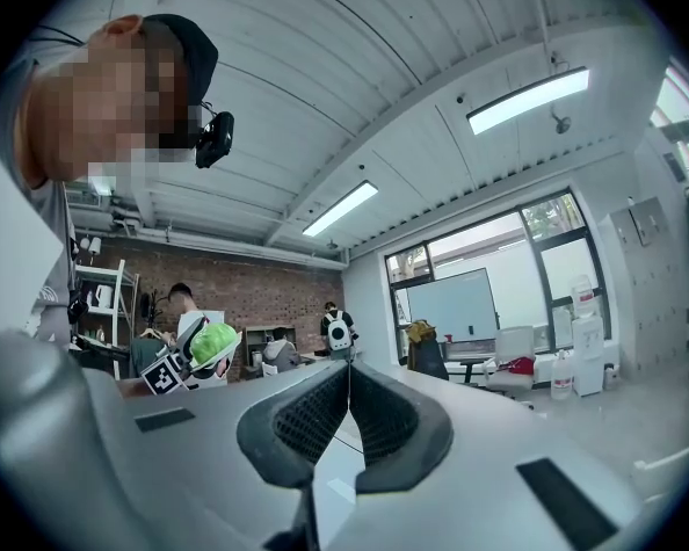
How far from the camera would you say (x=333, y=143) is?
4.611 feet

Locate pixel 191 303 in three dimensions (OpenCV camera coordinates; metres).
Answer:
(-1.400, 0.255, 1.307)

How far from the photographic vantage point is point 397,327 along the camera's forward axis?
329.2 cm

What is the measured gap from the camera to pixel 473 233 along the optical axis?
243.0cm

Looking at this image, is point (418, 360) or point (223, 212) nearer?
point (418, 360)

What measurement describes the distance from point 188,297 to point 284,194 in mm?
1574

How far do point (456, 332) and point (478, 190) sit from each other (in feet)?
6.682

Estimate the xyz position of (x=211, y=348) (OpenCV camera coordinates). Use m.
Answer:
(-0.237, 0.130, 0.257)

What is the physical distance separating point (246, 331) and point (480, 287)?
3.281m

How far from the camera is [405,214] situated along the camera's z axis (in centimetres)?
267.1

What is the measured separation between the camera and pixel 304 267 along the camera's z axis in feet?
11.793

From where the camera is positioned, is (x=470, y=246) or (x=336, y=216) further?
(x=470, y=246)

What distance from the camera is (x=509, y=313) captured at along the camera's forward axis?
75.41 inches

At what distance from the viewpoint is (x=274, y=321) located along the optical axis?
2.889 metres

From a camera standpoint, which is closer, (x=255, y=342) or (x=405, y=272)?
(x=255, y=342)

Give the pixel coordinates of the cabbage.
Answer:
(215,342)

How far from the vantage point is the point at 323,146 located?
1431 mm

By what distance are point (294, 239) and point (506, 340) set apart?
11.629 feet
